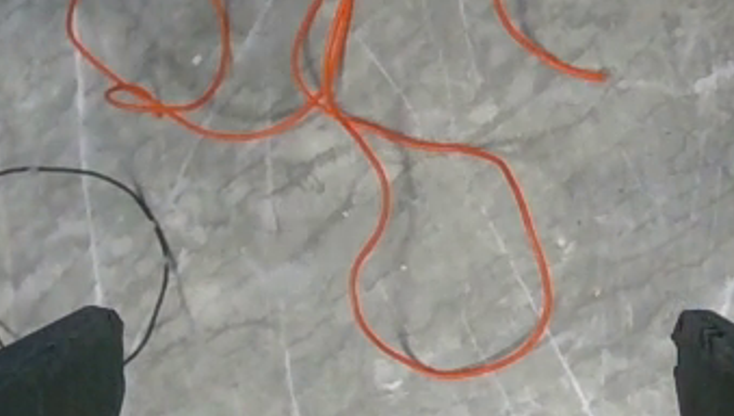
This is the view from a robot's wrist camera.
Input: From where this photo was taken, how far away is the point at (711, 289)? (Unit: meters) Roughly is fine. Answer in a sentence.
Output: The point at (711, 289) has a depth from the camera of 0.27m.
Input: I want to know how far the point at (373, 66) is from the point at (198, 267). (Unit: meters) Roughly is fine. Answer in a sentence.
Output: The point at (373, 66) and the point at (198, 267) are 0.10m apart.
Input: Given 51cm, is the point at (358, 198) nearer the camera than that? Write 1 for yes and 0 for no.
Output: 1
